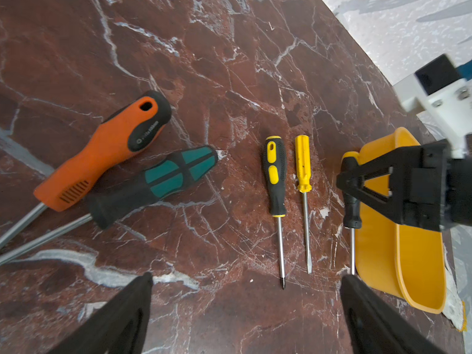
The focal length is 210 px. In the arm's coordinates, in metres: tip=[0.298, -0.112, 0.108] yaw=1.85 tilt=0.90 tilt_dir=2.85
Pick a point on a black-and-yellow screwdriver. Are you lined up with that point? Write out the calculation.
Black-and-yellow screwdriver: pixel (273, 152)
Where the gripper would land if lowered straight down: (179, 258)
Offset right in the image ≈ 0.087 m
Offset up in the image ≈ 0.097 m
Image right, in the arm's axes = (cos(yaw), sin(yaw)) = (cos(1.85), sin(1.85)) = (-0.276, 0.961)
Image up, in the arm's axes = (-sin(yaw), cos(yaw)) = (-0.961, -0.276)
Move = offset right × image right + offset up × image up = 0.087 × (-0.276, 0.961) + 0.097 × (-0.961, -0.276) = (-0.117, 0.057) m
Goal = tip + move = (0.298, -0.112) + (-0.117, 0.057) = (0.181, -0.055) m
Distance to move = √((-0.117)² + 0.057²) = 0.130 m
Lined up (within 0.02 m)? 0.130 ≥ 0.02, so no
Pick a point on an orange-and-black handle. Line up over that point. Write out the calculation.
Orange-and-black handle: pixel (128, 131)
Where the gripper would land if lowered straight down: (179, 258)
Offset right in the image ≈ -0.051 m
Offset up in the image ≈ 0.084 m
Image right, in the arm's axes = (cos(yaw), sin(yaw)) = (cos(1.85), sin(1.85)) = (-0.276, 0.961)
Image up, in the arm's axes = (-sin(yaw), cos(yaw)) = (-0.961, -0.276)
Move = offset right × image right + offset up × image up = -0.051 × (-0.276, 0.961) + 0.084 × (-0.961, -0.276) = (-0.067, -0.072) m
Goal = tip + move = (0.298, -0.112) + (-0.067, -0.072) = (0.231, -0.184) m
Distance to move = √((-0.067)² + (-0.072)²) = 0.098 m
Lined up already (within 0.02 m)? 0.098 ≥ 0.02, so no
